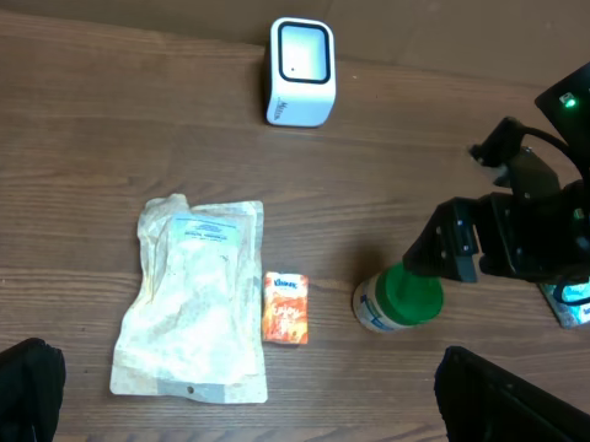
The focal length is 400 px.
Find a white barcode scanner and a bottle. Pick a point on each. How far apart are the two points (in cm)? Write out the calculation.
White barcode scanner: at (300, 50), depth ~ 52.7 cm
Bottle: at (398, 298), depth ~ 40.7 cm
Difference in the image plane ~ 31.7 cm
Depth difference = 52.7 - 40.7 = 12.0 cm
Distance = sqrt(difference in the image plane**2 + depth difference**2) = sqrt(31.7**2 + 12.0**2) = 33.9 cm
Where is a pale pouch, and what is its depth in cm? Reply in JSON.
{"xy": [188, 354], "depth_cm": 40.3}
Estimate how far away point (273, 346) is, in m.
0.45
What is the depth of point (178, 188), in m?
0.50
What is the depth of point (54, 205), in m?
0.46
